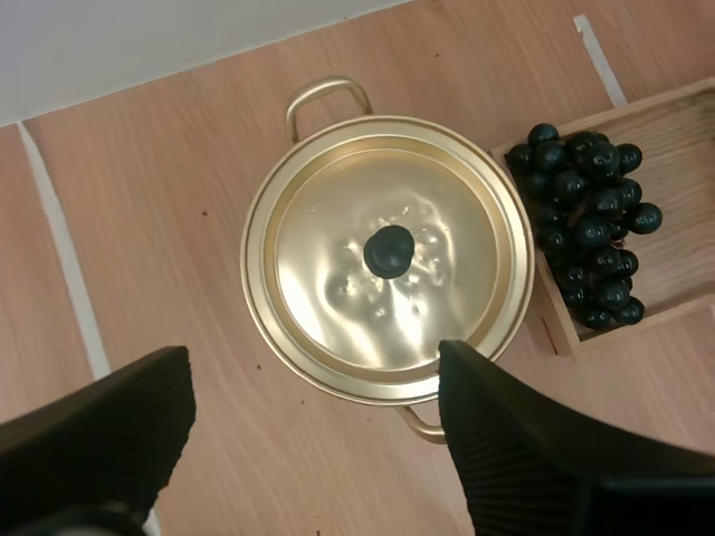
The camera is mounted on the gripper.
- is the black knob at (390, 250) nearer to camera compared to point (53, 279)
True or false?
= true
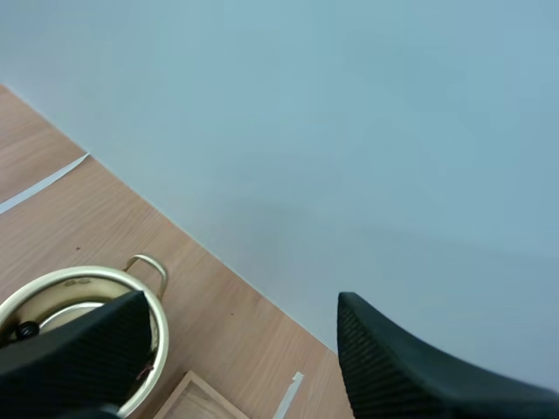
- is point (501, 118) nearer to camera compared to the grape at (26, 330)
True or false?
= true
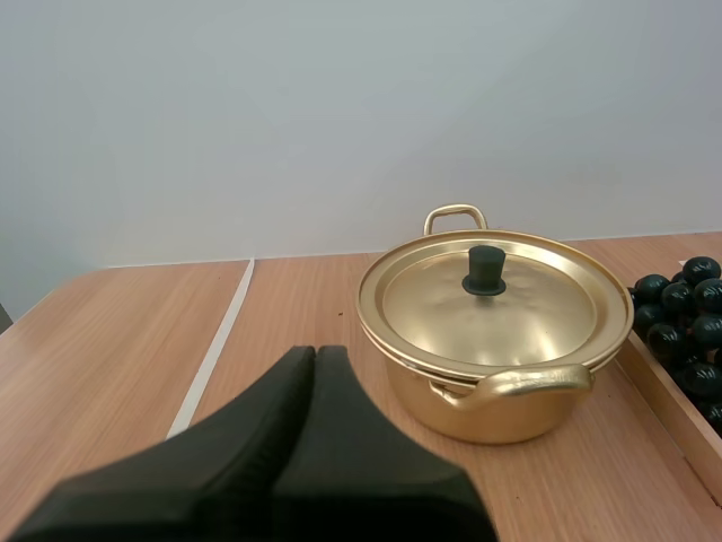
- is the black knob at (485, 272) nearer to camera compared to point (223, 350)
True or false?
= true
